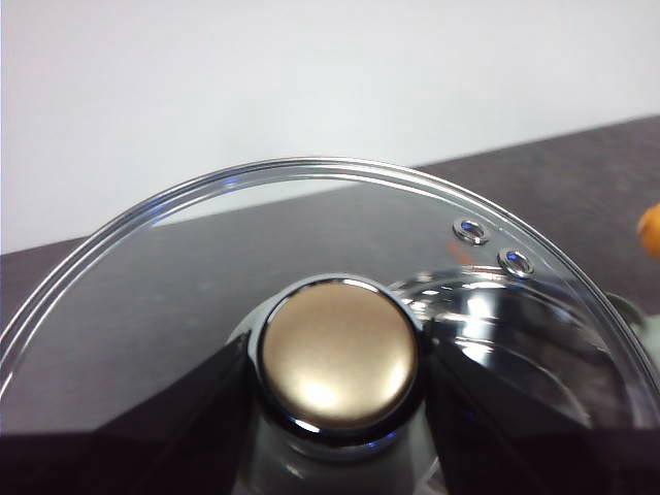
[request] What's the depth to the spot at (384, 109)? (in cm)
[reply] around 75 cm
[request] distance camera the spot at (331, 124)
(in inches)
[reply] around 29 in
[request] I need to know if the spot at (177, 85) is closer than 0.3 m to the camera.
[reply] no
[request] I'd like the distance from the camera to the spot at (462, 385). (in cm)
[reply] around 10 cm
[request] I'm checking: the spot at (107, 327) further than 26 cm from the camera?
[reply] no
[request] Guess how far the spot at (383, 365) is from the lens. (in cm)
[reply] around 10 cm
